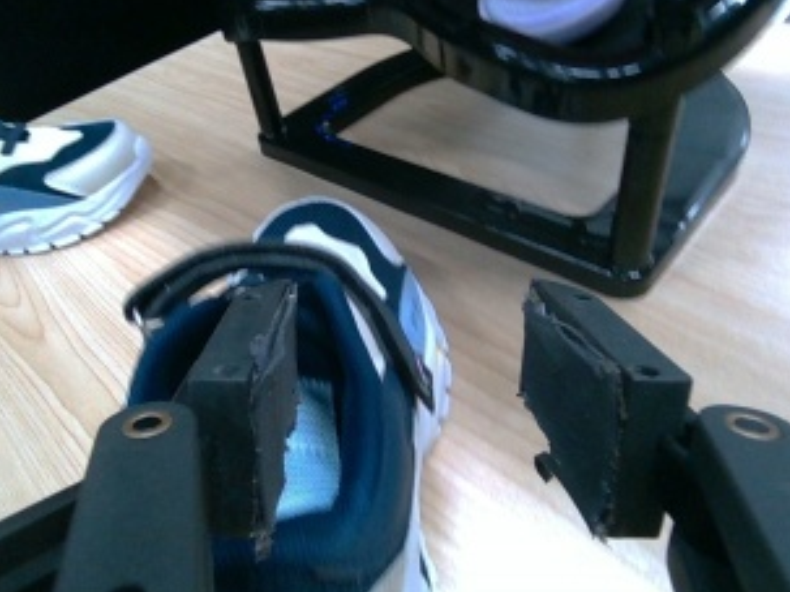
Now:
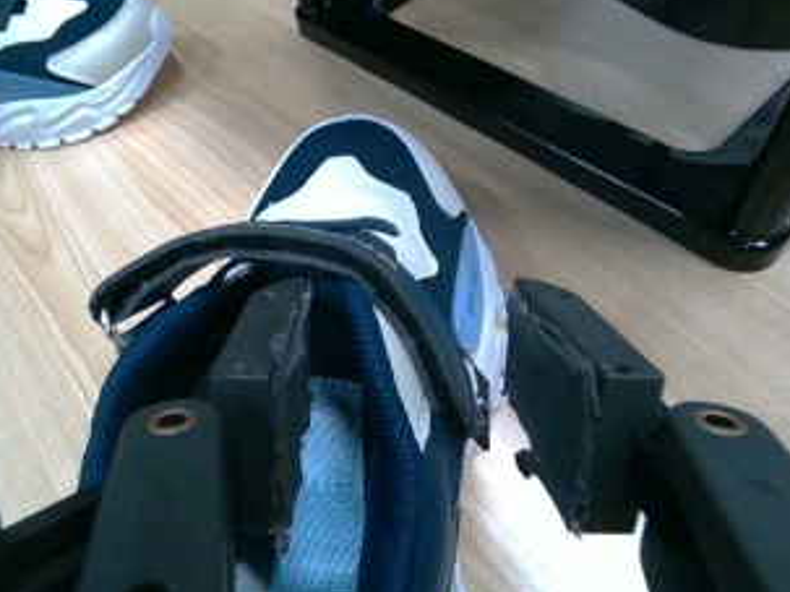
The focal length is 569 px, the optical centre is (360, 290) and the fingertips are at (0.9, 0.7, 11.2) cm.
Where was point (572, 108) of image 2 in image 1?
[486, 193]
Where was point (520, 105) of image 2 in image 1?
[446, 193]
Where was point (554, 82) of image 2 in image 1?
[471, 177]
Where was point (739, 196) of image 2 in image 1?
[611, 240]
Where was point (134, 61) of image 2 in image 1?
[120, 176]
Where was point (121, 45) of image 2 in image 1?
[109, 163]
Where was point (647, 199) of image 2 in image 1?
[549, 251]
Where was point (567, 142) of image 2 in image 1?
[485, 217]
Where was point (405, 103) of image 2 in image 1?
[354, 199]
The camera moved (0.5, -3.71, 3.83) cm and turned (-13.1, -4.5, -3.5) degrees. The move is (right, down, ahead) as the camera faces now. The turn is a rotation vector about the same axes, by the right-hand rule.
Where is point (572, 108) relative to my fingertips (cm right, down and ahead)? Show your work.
Match in image 1: (486, 193)
Lens distortion: small
With the camera's turn undone = (486, 193) rotated by (13.1, 4.5, 3.5) degrees = (555, 58)
Shift in y = 58 - 108 = -50 px
Pixels from centre = 58 - 290 = -232 px
Depth = (focal length · move down - pixels from centre · move ahead) / shift = (569 · (-3.71) - (-232) · 3.83) / (-50) = (-2110.99 - (-888.56)) / (-50) = -1222.43 / (-50) = 24.4 cm
Right of the camera = (x - centre x) · depth / focal length = (572 - 360) · 24.4 / 569 = 9.1 cm
Down from the camera = (y - centre y) · depth / focal length = (108 - 290) · 24.4 / 569 = -7.8 cm
From the fingertips = (right, down, depth) - fingertips = (9.1, -7.8, 24.4) - (0.9, 0.7, 11.2) = (8.2, -8.5, 13.2) cm
Between the fingers? no
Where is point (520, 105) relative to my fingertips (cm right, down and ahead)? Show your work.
Match in image 1: (446, 193)
Lens distortion: small
With the camera's turn undone = (446, 193) rotated by (13.1, 4.5, 3.5) degrees = (511, 56)
Shift in y = 56 - 105 = -49 px
Pixels from centre = 56 - 290 = -234 px
Depth = (focal length · move down - pixels from centre · move ahead) / shift = (569 · (-3.71) - (-234) · 3.83) / (-49) = (-2110.99 - (-896.22)) / (-49) = -1214.77 / (-49) = 24.8 cm
Right of the camera = (x - centre x) · depth / focal length = (520 - 360) · 24.8 / 569 = 7.0 cm
Down from the camera = (y - centre y) · depth / focal length = (105 - 290) · 24.8 / 569 = -8.1 cm
From the fingertips = (right, down, depth) - fingertips = (7.0, -8.1, 24.8) - (0.9, 0.7, 11.2) = (6.1, -8.8, 13.6) cm
Between the fingers? no
